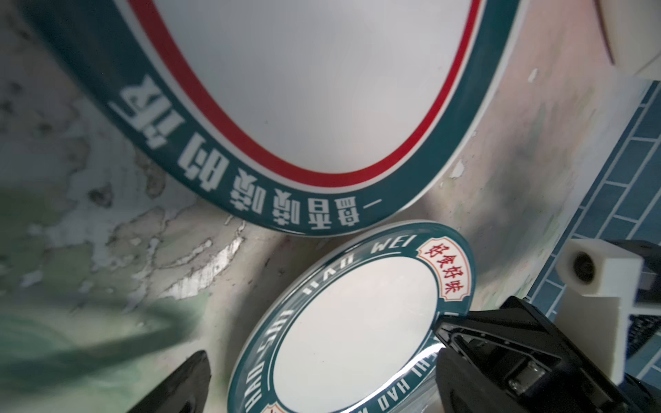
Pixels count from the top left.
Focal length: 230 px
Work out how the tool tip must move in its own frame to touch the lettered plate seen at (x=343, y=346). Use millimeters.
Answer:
16 millimetres to the right, 50 millimetres down and 44 millimetres forward
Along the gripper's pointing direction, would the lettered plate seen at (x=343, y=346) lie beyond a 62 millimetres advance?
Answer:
nope
